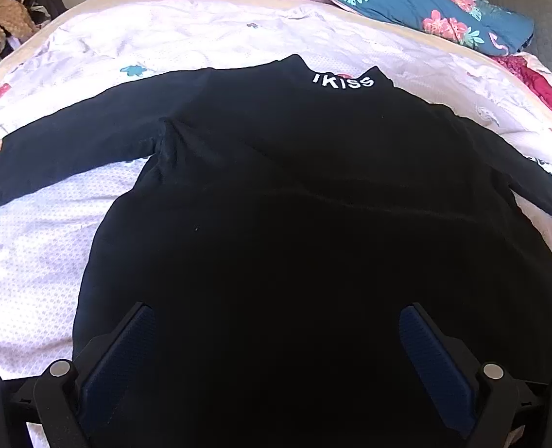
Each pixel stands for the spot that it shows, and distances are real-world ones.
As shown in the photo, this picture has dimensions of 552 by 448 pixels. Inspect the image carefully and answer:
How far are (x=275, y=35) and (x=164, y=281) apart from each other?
508mm

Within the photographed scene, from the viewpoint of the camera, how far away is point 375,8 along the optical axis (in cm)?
78.4

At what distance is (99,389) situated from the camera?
64mm

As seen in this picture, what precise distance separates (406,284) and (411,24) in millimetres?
1062

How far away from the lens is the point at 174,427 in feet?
0.405

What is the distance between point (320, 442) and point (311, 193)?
179 mm

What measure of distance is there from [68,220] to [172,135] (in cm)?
11.7

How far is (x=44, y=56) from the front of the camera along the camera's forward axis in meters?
0.400

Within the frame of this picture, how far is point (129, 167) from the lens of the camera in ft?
0.821

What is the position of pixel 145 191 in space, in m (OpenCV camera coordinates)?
(-0.100, -0.025, 0.213)

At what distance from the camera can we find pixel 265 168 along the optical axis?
0.818 ft

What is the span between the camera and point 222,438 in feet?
0.411

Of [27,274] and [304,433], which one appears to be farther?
[27,274]

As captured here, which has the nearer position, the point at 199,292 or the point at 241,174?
the point at 199,292

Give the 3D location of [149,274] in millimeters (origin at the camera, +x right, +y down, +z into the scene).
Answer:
(-77, 31, 171)

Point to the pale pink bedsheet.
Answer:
(8, 266)

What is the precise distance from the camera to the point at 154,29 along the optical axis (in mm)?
460

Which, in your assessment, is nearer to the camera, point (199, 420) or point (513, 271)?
point (199, 420)
